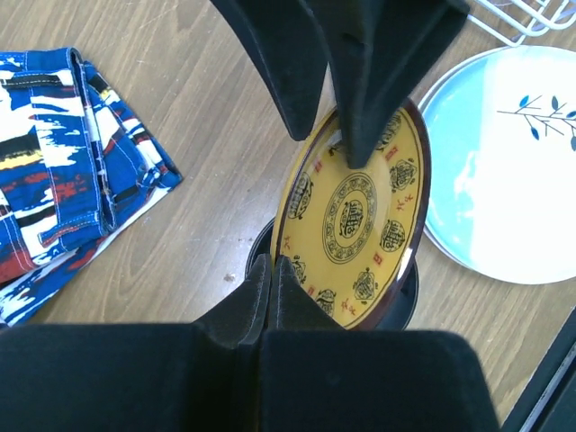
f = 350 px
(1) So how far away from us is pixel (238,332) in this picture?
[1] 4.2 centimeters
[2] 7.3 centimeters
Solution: [2]
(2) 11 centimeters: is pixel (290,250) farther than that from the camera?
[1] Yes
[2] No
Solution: [1]
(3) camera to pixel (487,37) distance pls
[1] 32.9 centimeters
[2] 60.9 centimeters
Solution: [1]
